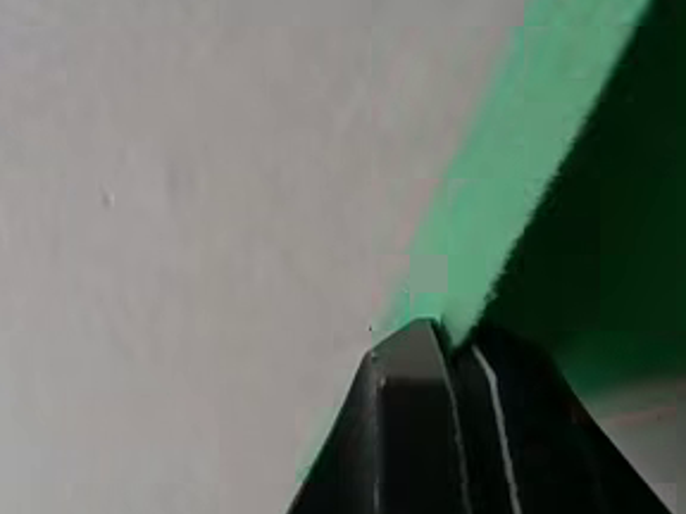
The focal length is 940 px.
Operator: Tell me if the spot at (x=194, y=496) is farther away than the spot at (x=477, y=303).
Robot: yes
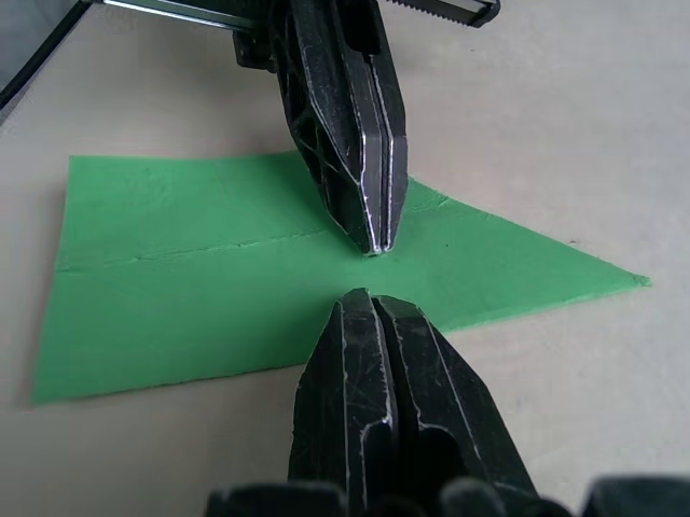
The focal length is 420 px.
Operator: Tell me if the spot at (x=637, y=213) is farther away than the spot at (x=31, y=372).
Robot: yes
